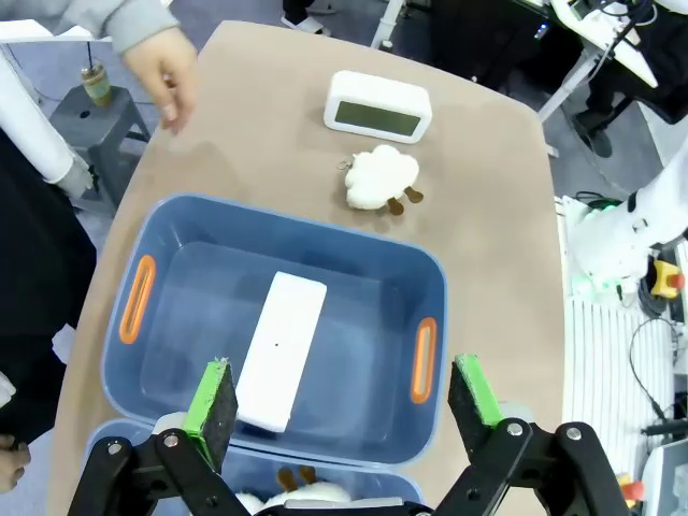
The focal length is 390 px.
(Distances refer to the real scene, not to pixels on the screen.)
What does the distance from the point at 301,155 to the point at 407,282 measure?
0.182 m

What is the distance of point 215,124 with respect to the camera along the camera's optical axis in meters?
0.415

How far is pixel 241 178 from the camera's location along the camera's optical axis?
0.402m

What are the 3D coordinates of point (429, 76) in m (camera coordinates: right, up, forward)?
(0.115, 0.250, 0.472)

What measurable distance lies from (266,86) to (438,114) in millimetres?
216

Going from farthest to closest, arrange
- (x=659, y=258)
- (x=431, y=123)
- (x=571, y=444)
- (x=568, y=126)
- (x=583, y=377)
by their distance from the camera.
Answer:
1. (x=568, y=126)
2. (x=659, y=258)
3. (x=583, y=377)
4. (x=431, y=123)
5. (x=571, y=444)

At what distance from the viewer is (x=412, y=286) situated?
369mm

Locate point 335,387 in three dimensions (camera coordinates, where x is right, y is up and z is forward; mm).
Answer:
(-7, -116, 354)

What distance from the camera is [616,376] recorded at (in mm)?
564

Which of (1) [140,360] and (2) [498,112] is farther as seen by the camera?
(2) [498,112]

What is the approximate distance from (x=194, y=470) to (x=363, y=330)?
295 millimetres

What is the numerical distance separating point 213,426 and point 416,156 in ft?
1.283

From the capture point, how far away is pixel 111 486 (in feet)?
0.236

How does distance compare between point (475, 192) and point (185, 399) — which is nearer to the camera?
point (185, 399)

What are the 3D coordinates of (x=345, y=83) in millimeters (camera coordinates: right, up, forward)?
(2, 196, 393)

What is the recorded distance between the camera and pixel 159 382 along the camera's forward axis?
0.329 meters

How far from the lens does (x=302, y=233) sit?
0.334 metres

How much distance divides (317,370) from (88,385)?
0.239 metres

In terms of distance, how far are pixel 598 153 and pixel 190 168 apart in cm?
205.4

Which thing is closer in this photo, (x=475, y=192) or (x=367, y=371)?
(x=367, y=371)

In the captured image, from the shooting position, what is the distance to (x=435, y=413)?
11.40 inches

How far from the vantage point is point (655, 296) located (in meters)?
0.614

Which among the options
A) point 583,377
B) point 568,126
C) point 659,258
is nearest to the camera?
point 583,377
